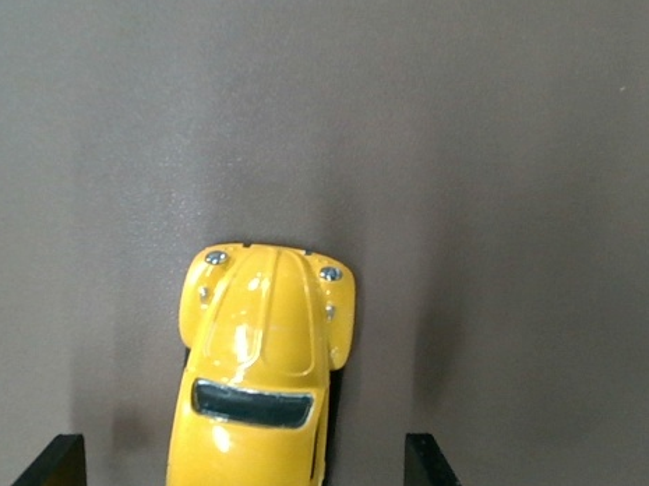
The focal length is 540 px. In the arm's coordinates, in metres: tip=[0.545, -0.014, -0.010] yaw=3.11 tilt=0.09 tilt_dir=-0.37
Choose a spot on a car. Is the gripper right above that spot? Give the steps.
Car: at (265, 309)
Where the gripper would land: (246, 443)
Offset right in the picture: about 0.011 m
Offset up in the picture: about 0.047 m
Picture right, in the arm's axes = (cos(yaw), sin(yaw)) = (cos(3.11), sin(3.11)) = (-1.000, 0.032)
Picture up, in the arm's axes = (-sin(yaw), cos(yaw)) = (-0.032, -1.000)
Move = offset right * picture right + offset up * picture up = 0.011 * (-1.000, 0.032) + 0.047 * (-0.032, -1.000) = (-0.013, -0.047) m
New position = tip + move = (0.545, -0.014) + (-0.013, -0.047) = (0.532, -0.061) m
Length of the move = sqrt((-0.013)^2 + (-0.047)^2) = 0.049 m
Lined up (within 0.02 m)? 0.049 >= 0.02, so no
